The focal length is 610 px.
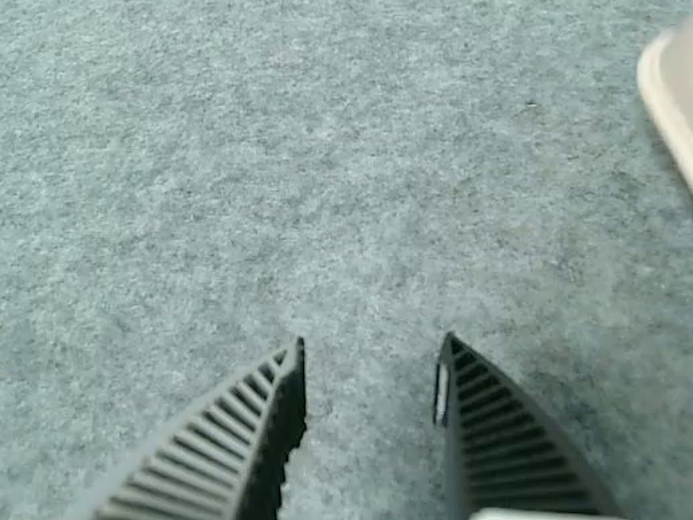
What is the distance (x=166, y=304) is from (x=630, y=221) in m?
0.148

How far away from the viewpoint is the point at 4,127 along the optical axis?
0.237 m

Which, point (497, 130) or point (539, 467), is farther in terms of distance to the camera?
point (497, 130)

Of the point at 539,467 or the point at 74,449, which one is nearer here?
the point at 539,467

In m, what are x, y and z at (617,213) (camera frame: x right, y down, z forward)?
(0.084, -0.014, 0.192)

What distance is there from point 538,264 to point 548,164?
0.117ft

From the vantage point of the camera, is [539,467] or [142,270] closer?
[539,467]

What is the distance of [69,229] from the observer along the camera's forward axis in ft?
0.695

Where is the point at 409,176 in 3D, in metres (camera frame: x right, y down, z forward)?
(0.021, -0.028, 0.205)

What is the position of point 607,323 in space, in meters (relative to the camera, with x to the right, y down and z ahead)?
(0.075, 0.018, 0.177)

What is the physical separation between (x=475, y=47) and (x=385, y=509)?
15.8 cm

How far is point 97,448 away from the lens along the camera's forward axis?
0.178 m

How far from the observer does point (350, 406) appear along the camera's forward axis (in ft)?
0.592

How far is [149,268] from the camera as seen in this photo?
0.200 meters

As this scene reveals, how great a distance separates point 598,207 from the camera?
0.634ft

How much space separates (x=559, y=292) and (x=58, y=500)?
15.6 centimetres

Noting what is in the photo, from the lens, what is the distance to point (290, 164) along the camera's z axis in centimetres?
21.1

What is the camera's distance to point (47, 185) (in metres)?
0.218

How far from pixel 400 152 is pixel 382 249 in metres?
0.036

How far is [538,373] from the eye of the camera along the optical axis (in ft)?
0.578

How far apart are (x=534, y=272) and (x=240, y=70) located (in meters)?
0.131
